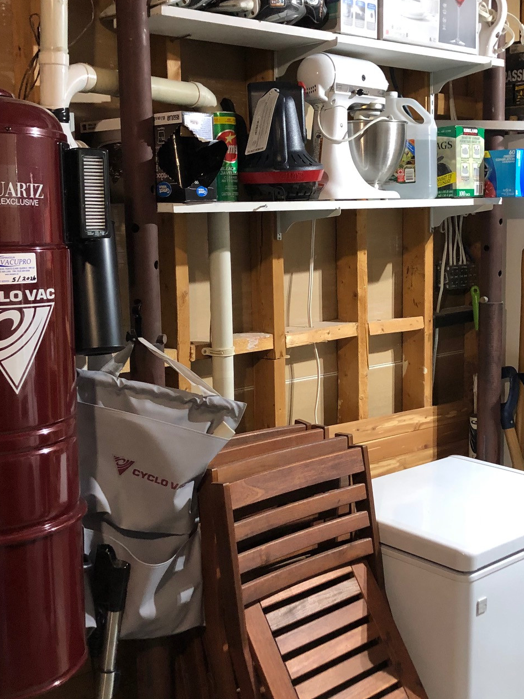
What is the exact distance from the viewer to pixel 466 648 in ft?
6.20

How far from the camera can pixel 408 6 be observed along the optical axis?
2.22 metres

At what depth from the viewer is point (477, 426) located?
2.72 metres

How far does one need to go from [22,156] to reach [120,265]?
700 millimetres

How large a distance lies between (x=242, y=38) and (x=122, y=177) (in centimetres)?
52

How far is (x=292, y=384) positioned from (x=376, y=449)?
1.18 feet

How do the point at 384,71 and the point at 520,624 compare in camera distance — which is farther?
the point at 384,71

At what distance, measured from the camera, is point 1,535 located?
136cm

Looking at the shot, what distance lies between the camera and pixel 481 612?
190cm

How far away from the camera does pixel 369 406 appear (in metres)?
2.69

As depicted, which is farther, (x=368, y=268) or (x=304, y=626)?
(x=368, y=268)

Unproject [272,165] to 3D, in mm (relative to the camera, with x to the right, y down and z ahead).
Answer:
(24, -418, 1934)

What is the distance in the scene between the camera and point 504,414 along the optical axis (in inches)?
107

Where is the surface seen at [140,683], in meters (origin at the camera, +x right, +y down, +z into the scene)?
(-0.27, 0.73, 1.88)

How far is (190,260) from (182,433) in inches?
26.1

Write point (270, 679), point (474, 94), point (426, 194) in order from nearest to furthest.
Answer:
point (270, 679), point (426, 194), point (474, 94)

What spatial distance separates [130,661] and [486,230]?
5.40 ft

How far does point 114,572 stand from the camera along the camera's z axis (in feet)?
5.44

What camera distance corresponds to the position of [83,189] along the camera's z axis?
1.47 m

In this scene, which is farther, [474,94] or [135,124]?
[474,94]

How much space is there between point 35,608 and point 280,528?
680 mm

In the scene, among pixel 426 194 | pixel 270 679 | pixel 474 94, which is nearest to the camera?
pixel 270 679

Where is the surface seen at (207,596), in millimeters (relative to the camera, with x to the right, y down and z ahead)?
(-115, 523, 1808)
